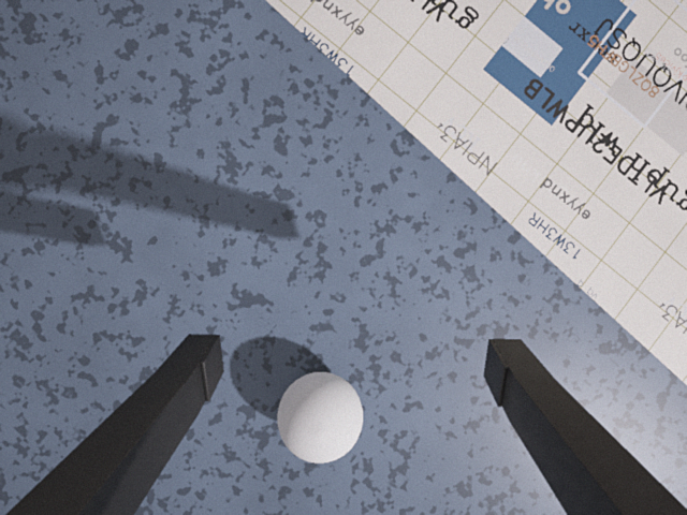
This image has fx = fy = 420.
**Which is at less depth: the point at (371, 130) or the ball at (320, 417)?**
ball at (320, 417)

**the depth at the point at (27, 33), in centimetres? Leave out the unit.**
22.3

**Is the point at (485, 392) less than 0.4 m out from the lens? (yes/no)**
yes

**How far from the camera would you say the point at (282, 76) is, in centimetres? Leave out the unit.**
23.1

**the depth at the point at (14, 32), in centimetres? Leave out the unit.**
22.3

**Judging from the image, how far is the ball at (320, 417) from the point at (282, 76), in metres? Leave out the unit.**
0.180

